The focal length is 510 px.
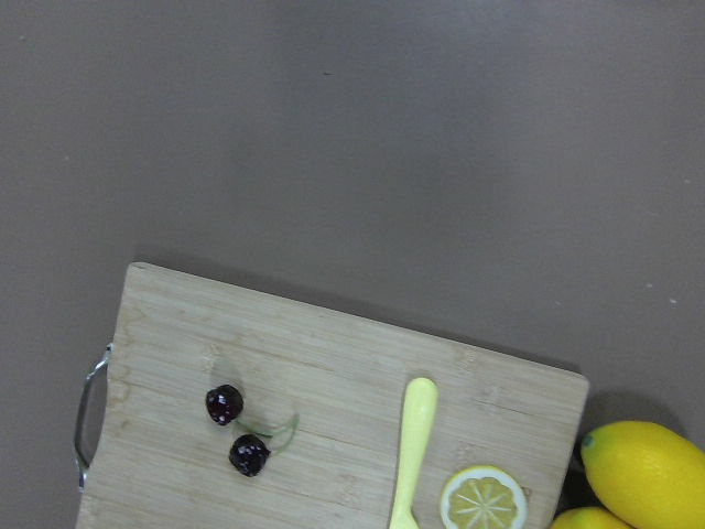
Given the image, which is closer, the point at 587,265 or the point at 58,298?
the point at 587,265

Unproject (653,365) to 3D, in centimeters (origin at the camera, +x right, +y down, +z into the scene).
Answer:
(21.2, 7.3, 36.0)

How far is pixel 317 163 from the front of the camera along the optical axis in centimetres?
36.6

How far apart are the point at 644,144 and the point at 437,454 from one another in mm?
258

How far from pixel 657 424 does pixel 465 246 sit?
172mm

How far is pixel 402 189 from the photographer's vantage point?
14.30 inches

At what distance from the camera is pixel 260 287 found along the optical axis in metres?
0.373

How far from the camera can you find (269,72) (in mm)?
364

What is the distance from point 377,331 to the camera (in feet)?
1.160

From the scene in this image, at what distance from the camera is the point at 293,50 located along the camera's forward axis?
362 mm

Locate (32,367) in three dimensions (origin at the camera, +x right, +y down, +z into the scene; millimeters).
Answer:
(-244, 80, 386)

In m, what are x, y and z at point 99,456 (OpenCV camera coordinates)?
(-0.185, 0.141, 0.370)

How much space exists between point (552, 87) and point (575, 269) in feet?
0.420

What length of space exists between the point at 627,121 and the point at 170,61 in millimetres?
326

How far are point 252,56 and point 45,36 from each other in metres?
0.155

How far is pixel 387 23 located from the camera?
0.358m

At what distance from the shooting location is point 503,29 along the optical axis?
13.91 inches

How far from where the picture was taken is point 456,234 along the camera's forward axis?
0.363 m

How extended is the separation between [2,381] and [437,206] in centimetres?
35.5

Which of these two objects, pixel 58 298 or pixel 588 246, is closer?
pixel 588 246
